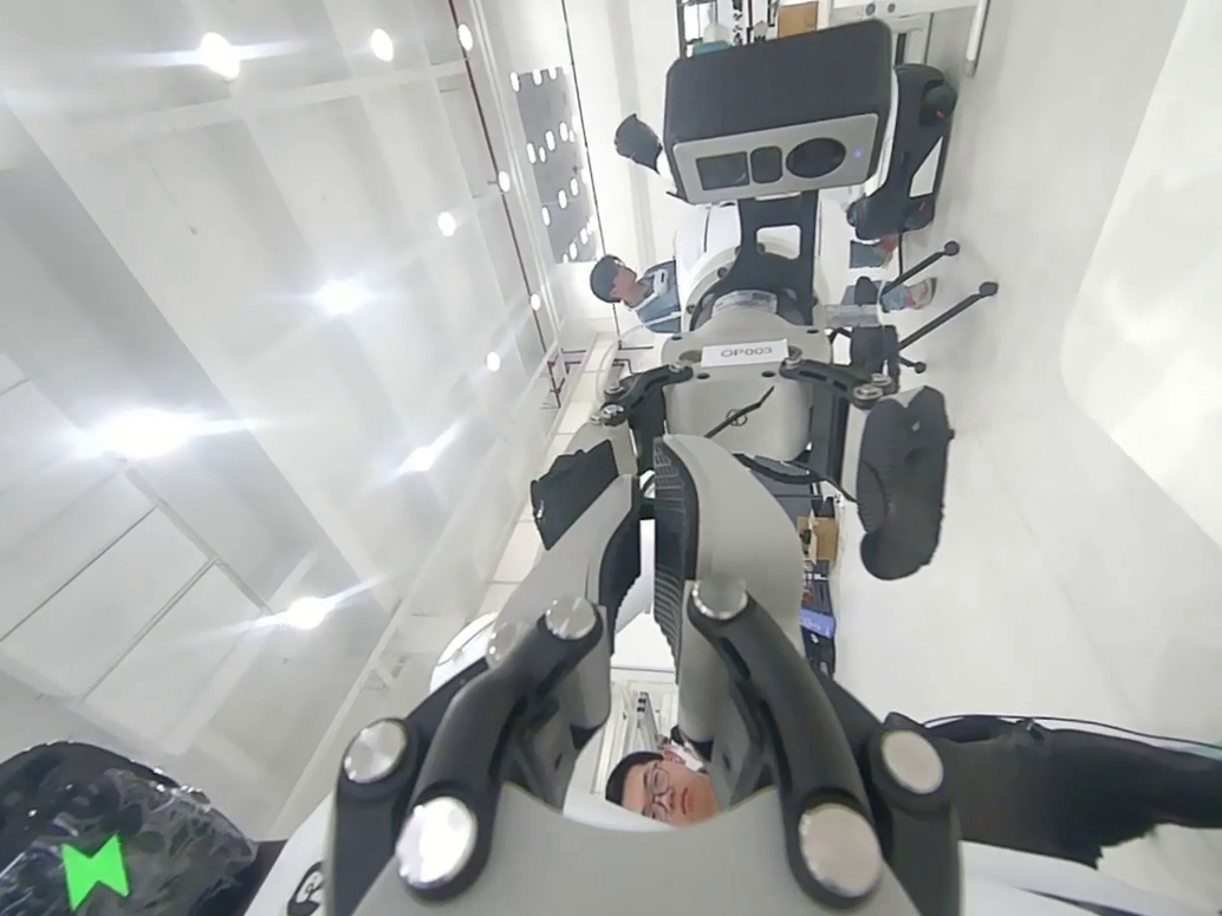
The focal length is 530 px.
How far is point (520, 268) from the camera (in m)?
6.467
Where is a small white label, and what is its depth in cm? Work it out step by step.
Pixel: (726, 353)
Endpoints: (702, 355), (787, 351)
Size in the image = sqrt((787 - 702)^2 + (355 - 351)^2) = 85 px
Physical size: about 3.5 cm
Depth = focal length * physical size / size in the image = 530 * 3.5 / 85 = 21.8 cm
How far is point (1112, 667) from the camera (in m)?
1.359
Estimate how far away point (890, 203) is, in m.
2.412
